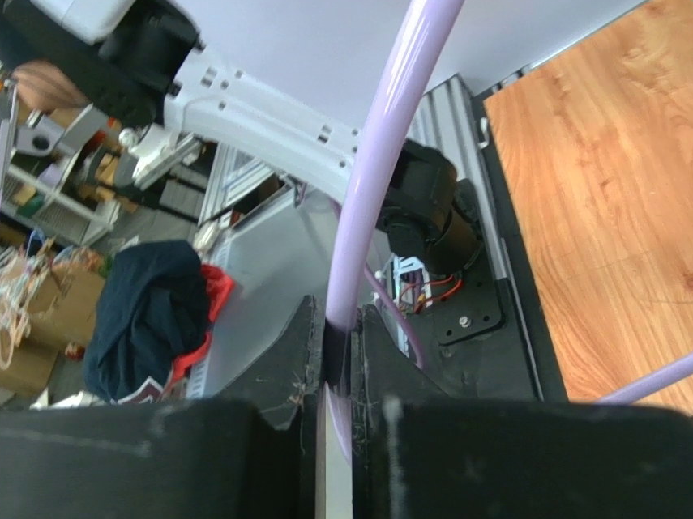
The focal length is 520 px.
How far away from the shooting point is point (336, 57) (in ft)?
2.33

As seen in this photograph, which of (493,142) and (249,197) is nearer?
(493,142)

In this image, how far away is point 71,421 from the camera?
3.4 cm

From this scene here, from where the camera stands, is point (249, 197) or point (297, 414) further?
point (249, 197)

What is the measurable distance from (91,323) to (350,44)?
103.80 inches

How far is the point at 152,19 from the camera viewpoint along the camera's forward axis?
403 mm

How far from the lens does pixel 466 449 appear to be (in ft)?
0.11

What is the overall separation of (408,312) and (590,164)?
0.24 metres

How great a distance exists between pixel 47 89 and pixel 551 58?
0.65 m

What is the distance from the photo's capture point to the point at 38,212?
159.14 inches

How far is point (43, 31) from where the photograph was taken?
362mm

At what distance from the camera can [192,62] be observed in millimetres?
418

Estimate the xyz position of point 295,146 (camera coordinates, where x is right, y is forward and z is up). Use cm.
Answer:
(-4.3, 43.5, 9.5)

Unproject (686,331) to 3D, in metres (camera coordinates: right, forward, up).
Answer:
(0.253, 0.387, -0.054)

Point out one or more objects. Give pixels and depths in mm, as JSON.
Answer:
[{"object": "purple rod", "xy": [387, 133], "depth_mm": 96}]

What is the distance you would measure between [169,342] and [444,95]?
20.64 inches

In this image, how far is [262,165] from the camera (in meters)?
1.00

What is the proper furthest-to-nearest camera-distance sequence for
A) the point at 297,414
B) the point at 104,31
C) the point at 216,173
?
the point at 216,173, the point at 104,31, the point at 297,414
